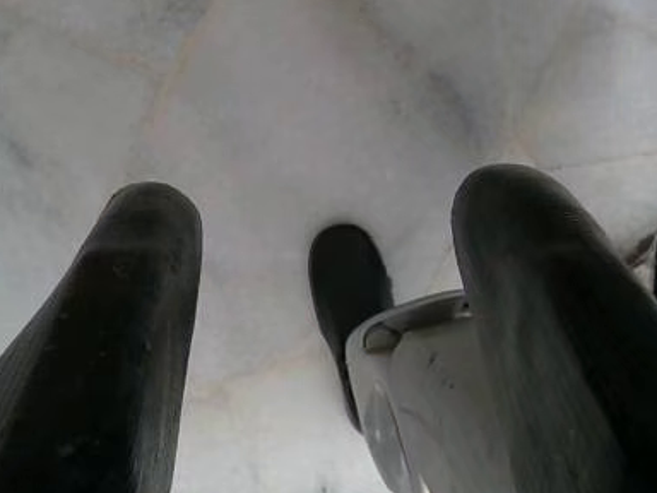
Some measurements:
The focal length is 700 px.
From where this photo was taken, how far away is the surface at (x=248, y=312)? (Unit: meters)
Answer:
0.66 meters
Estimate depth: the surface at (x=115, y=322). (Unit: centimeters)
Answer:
7 centimeters
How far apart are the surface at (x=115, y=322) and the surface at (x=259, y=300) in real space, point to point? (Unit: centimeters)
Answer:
60 centimeters
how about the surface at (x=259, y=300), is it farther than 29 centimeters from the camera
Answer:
yes
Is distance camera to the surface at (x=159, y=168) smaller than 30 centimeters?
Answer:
no
